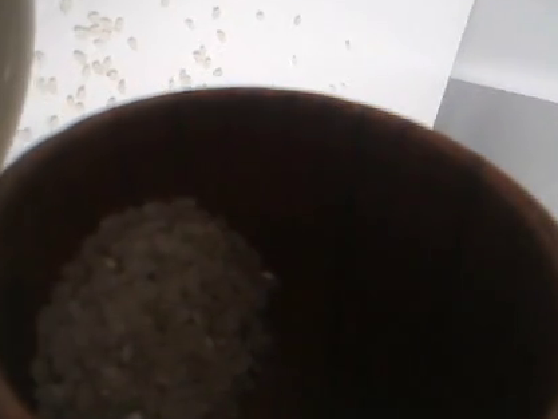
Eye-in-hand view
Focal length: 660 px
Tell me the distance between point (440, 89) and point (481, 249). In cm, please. 35.8 centimetres.
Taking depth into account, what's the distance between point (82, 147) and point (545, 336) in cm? 6.6 centimetres.
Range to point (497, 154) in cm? 48.7 centimetres.
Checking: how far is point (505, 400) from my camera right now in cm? 9.2 centimetres.
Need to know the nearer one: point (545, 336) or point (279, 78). Point (545, 336).
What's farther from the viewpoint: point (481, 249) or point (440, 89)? Point (440, 89).
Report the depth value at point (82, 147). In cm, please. 9.4 centimetres.
